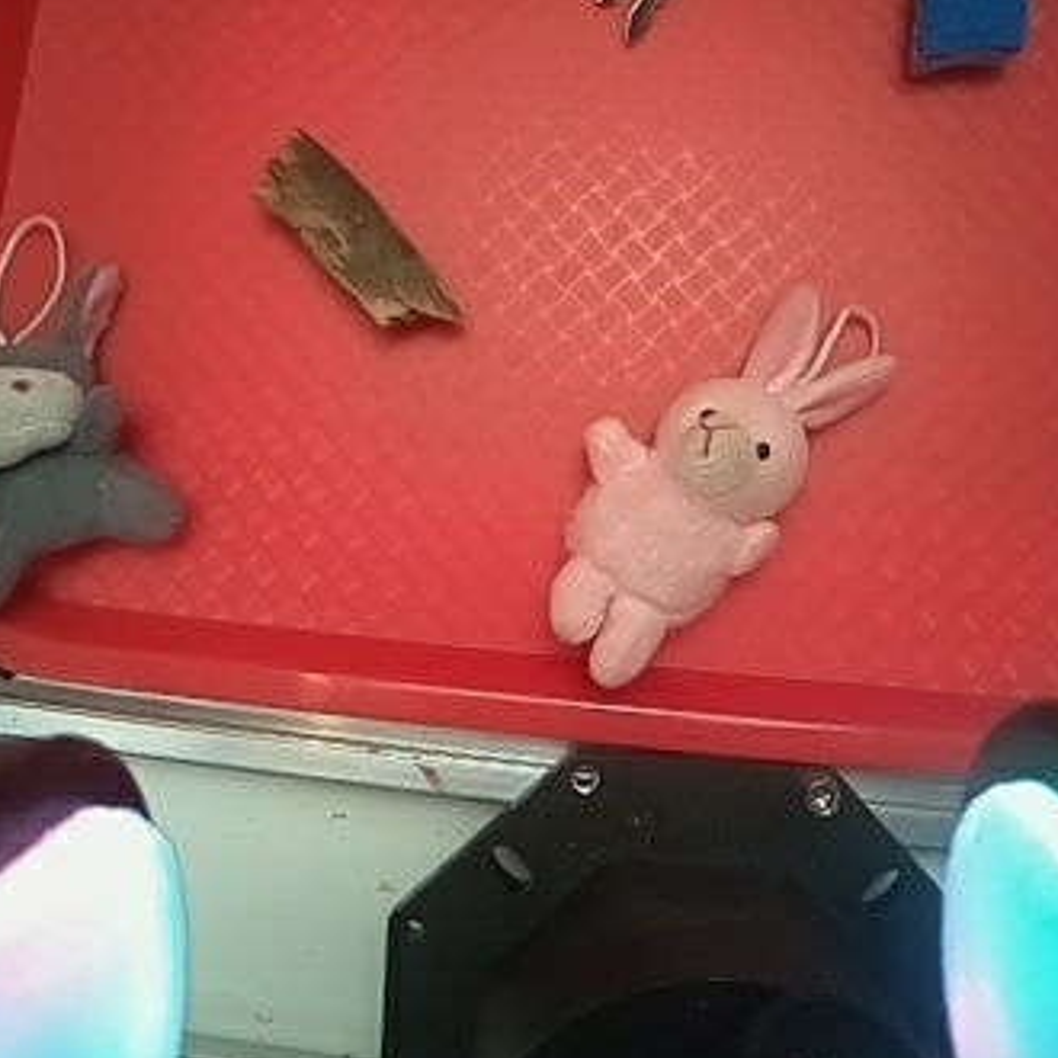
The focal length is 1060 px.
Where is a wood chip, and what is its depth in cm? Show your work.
Location: (306, 190)
Edge pixels: (275, 157), (432, 318)
Span in the image = √((432 − 275)² + (318 − 157)²) = 225 px
Real span ≈ 6.1 cm
Distance from the camera = focal length × real span ÷ span in the image = 1060 × 6.1 ÷ 225 = 28.7 cm
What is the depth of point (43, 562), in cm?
28.4
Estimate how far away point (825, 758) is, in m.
0.262
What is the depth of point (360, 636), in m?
0.280
